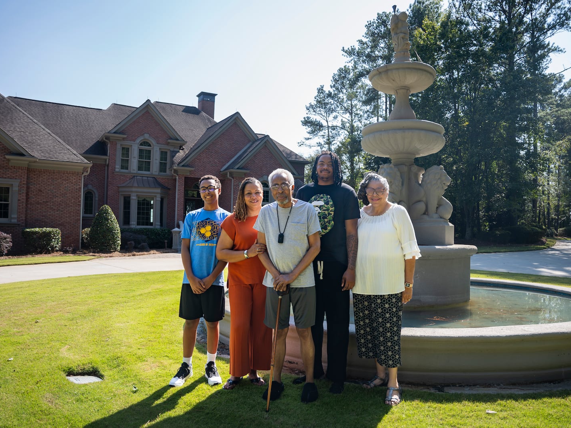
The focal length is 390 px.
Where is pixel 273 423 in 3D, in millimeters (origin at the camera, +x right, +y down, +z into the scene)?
(-87, 1533, 2877)

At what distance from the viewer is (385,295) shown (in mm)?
3334

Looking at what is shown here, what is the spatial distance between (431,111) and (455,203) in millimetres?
6999

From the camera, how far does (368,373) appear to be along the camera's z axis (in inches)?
144

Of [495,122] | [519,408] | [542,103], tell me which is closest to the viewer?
[519,408]

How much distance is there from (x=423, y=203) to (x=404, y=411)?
3.95 m

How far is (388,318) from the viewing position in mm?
3308

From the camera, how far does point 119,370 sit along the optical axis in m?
3.96

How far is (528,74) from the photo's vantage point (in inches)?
1065

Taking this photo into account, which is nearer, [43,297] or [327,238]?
[327,238]

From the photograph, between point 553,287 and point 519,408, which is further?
point 553,287

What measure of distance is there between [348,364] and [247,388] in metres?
0.96

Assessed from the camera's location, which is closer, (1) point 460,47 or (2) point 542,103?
(1) point 460,47

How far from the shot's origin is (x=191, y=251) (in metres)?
3.75

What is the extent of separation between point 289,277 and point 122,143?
75.6 ft

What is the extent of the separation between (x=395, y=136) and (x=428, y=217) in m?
1.40

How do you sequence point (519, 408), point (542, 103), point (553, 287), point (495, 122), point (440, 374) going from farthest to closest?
1. point (542, 103)
2. point (495, 122)
3. point (553, 287)
4. point (440, 374)
5. point (519, 408)

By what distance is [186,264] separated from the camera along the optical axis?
370 centimetres

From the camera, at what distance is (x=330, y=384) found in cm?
351

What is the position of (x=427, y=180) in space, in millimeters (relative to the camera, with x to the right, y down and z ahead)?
(2309, -539, 6290)

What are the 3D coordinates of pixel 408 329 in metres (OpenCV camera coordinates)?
(1.14, 1.07, 3.60)

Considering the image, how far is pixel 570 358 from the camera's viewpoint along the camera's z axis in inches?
137

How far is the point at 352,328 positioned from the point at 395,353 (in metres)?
0.60
